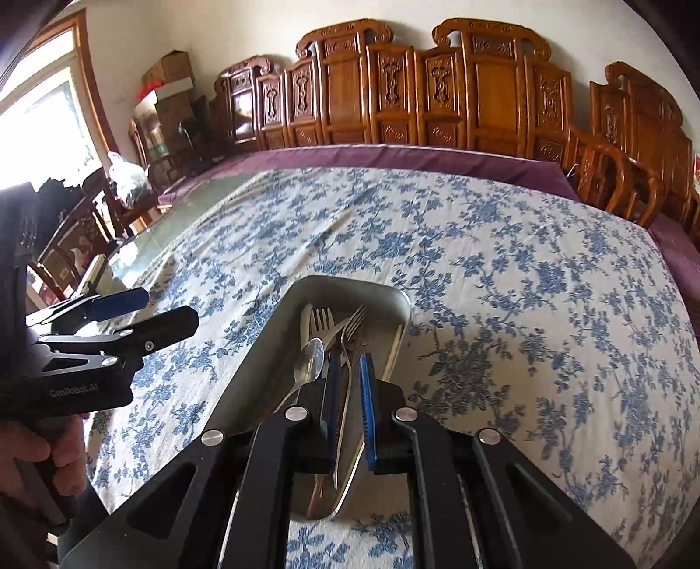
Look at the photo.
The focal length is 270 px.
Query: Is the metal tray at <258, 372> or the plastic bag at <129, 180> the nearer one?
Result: The metal tray is nearer the lens.
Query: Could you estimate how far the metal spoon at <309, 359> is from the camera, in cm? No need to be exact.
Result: Somewhere near 23 cm.
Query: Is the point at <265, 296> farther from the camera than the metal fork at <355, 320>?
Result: yep
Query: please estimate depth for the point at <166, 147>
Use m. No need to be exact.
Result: It's 1.28 m away.
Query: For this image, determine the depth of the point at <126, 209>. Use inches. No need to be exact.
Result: It's 48 in away.
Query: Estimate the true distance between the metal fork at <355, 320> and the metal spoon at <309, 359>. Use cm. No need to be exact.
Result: It comes to 7 cm.
